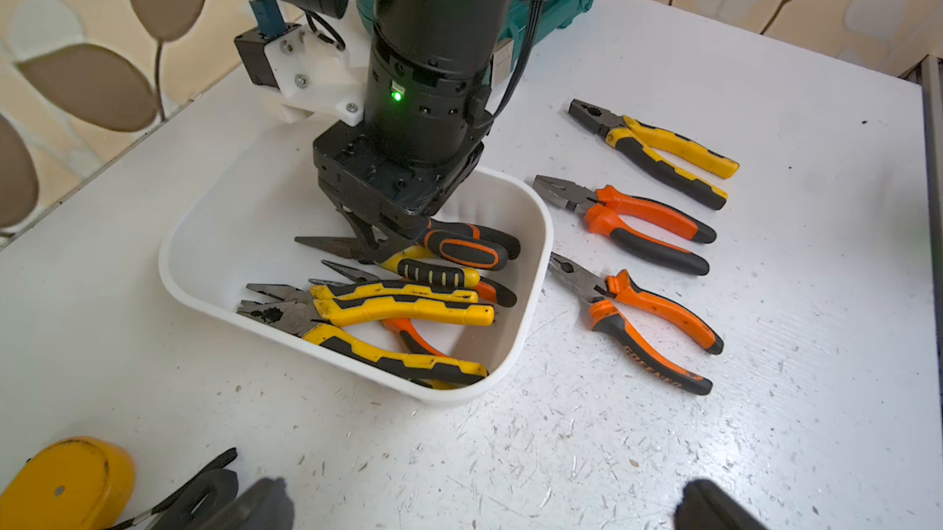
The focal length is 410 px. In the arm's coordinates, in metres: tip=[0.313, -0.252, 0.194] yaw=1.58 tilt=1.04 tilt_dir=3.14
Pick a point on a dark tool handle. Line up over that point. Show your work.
Dark tool handle: pixel (610, 323)
Where the gripper would land: (481, 527)
Gap right in the image ≈ 0.095 m
Gap up in the image ≈ 0.120 m
Image right, in the arm's axes = (cos(yaw), sin(yaw)) = (cos(1.58), sin(1.58)) = (-0.009, 1.000)
Image up, in the arm's axes = (-sin(yaw), cos(yaw)) = (-1.000, -0.009)
Move = gap right * image right + gap up * image up = 0.095 * (-0.009, 1.000) + 0.120 * (-1.000, -0.009) = (-0.121, 0.094) m
New position = tip + move = (0.313, -0.252) + (-0.121, 0.094) = (0.192, -0.158) m
Length of the move = sqrt((-0.121)^2 + 0.094^2) = 0.153 m
Lined up to begin with (within 0.02 m)? 0.153 >= 0.02, so no
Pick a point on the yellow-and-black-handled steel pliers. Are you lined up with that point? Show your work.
Yellow-and-black-handled steel pliers: pixel (635, 139)
Where the gripper would land: (481, 527)
Gap right in the image ≈ 0.149 m
Gap up in the image ≈ 0.303 m
Image right, in the arm's axes = (cos(yaw), sin(yaw)) = (cos(1.58), sin(1.58)) = (-0.009, 1.000)
Image up, in the arm's axes = (-sin(yaw), cos(yaw)) = (-1.000, -0.009)
Move = gap right * image right + gap up * image up = 0.149 * (-0.009, 1.000) + 0.303 * (-1.000, -0.009) = (-0.304, 0.146) m
New position = tip + move = (0.313, -0.252) + (-0.304, 0.146) = (0.009, -0.106) m
Length of the move = sqrt((-0.304)^2 + 0.146^2) = 0.337 m
Lined up (within 0.02 m)? 0.337 >= 0.02, so no
